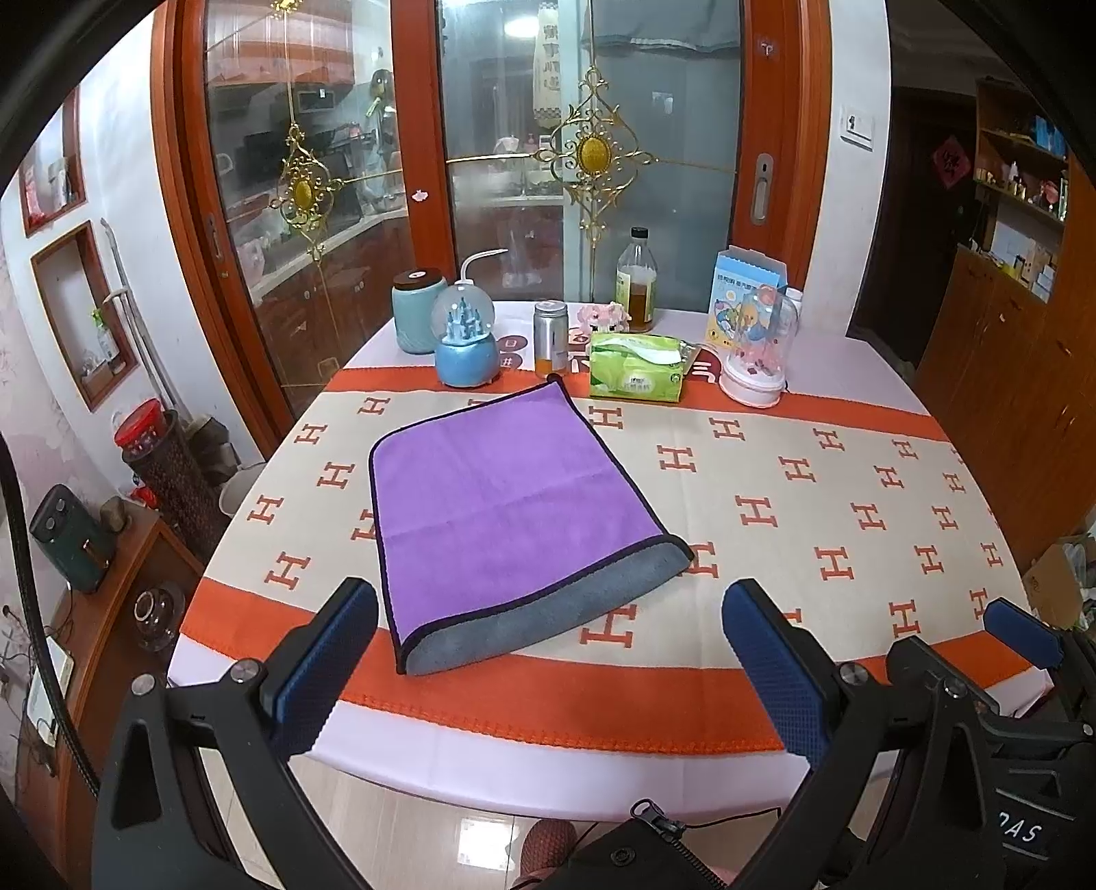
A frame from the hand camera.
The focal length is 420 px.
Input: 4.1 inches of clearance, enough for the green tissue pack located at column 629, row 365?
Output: No
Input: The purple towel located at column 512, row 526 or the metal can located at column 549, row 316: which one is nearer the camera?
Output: The purple towel
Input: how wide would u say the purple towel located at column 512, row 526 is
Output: 12 inches
